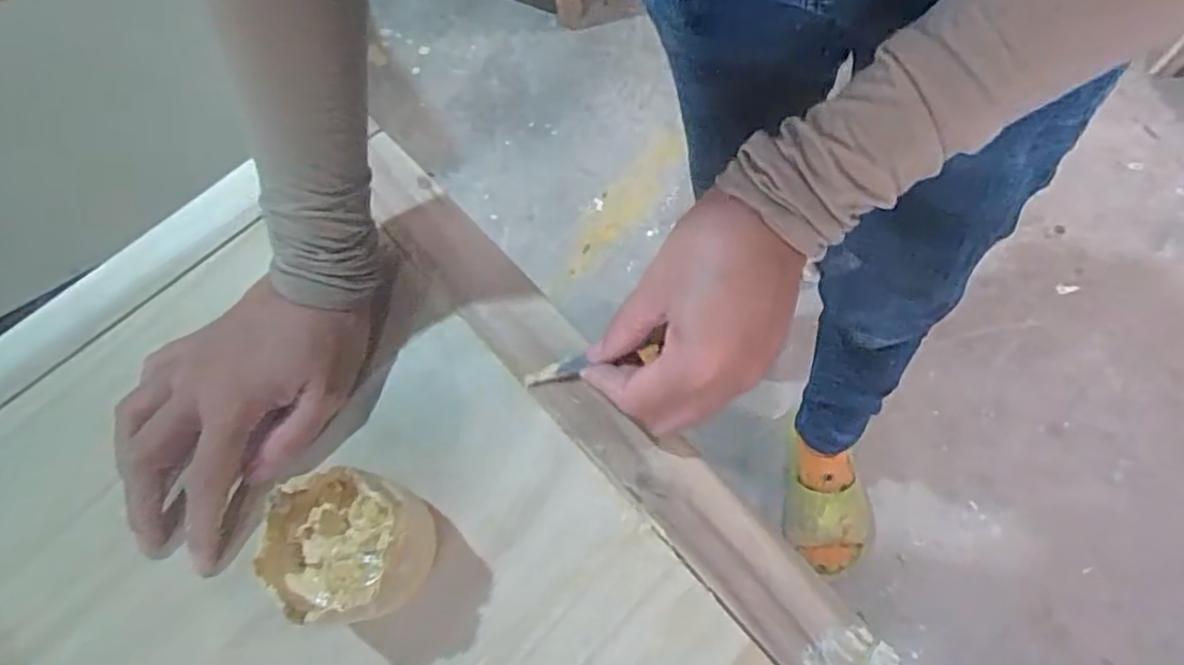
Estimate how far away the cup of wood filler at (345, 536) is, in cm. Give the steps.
Opposite edges: (256, 553), (436, 551)
Physical size ≈ 7.7 cm
Size in the image = sqrt((436 - 256)^2 + (553 - 551)^2) = 180 px
Focal length ≈ 670 px
Distance = focal length * physical size / size in the image = 670 * 7.7 / 180 = 28.7 cm
